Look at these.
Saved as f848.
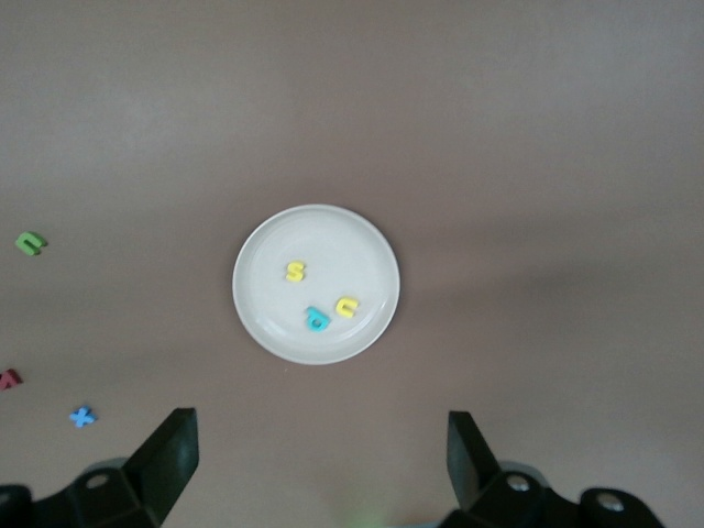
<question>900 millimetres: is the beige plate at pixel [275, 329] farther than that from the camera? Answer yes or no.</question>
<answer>No.</answer>
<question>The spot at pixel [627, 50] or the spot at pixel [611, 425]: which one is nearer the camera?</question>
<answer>The spot at pixel [627, 50].</answer>
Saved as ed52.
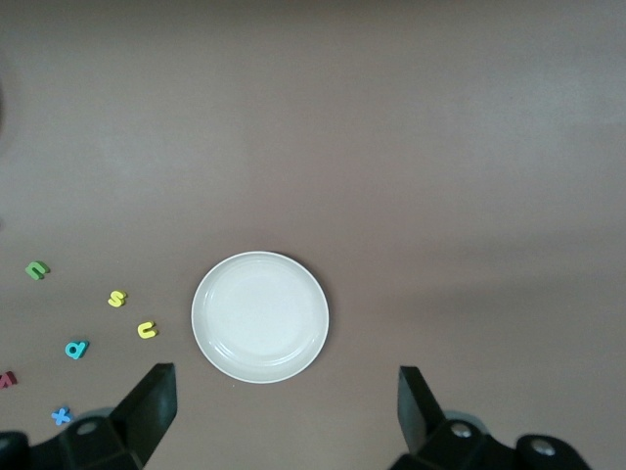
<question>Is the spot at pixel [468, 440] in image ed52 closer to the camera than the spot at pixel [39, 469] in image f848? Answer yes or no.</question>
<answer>Yes.</answer>
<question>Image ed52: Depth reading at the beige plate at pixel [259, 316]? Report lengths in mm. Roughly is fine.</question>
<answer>562 millimetres.</answer>
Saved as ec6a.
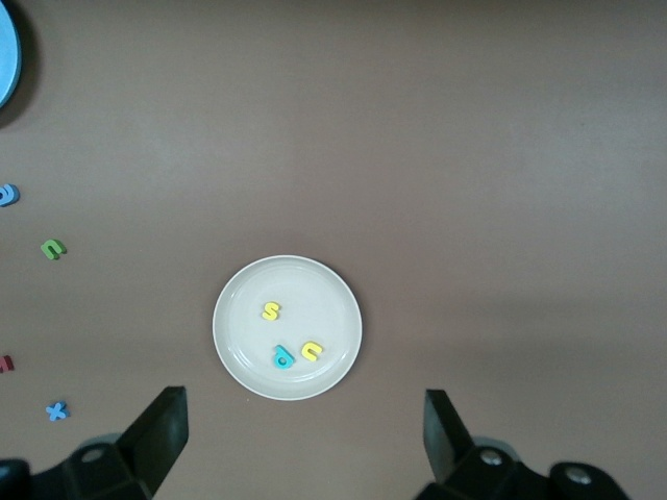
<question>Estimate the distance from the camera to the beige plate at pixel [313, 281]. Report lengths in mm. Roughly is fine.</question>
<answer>540 millimetres.</answer>
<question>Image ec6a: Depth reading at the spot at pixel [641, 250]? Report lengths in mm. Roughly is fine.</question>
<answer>527 millimetres.</answer>
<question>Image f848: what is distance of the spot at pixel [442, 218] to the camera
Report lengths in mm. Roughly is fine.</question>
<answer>515 millimetres.</answer>
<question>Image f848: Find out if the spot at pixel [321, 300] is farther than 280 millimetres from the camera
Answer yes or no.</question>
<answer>Yes.</answer>
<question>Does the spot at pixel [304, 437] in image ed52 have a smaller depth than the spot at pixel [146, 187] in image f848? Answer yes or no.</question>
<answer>No.</answer>
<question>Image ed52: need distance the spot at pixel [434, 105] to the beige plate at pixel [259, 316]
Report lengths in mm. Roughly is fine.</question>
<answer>390 millimetres.</answer>
